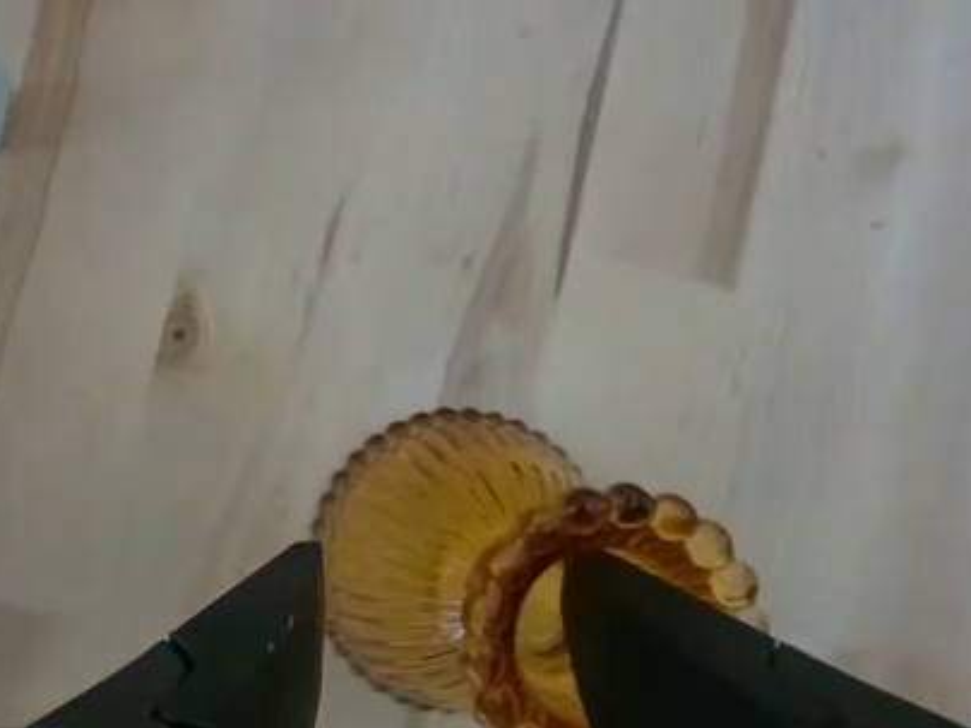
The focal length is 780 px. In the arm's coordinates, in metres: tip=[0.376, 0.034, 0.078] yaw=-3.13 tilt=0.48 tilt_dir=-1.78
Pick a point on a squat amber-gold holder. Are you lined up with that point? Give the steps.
Squat amber-gold holder: pixel (448, 476)
Where the gripper would land: (404, 561)
Gap right in the image ≈ 0.009 m
Gap up in the image ≈ 0.017 m
Image right, in the arm's axes = (cos(yaw), sin(yaw)) = (cos(-3.13), sin(-3.13)) = (-1.000, -0.012)
Image up, in the arm's axes = (-sin(yaw), cos(yaw)) = (0.012, -1.000)
Move = gap right × image right + gap up × image up = 0.009 × (-1.000, -0.012) + 0.017 × (0.012, -1.000) = (-0.009, -0.017) m
New position = tip + move = (0.376, 0.034) + (-0.009, -0.017) = (0.367, 0.017) m
Distance to move = √((-0.009)² + (-0.017)²) = 0.019 m
Lined up (within 0.02 m)? 0.019 < 0.02, so yes
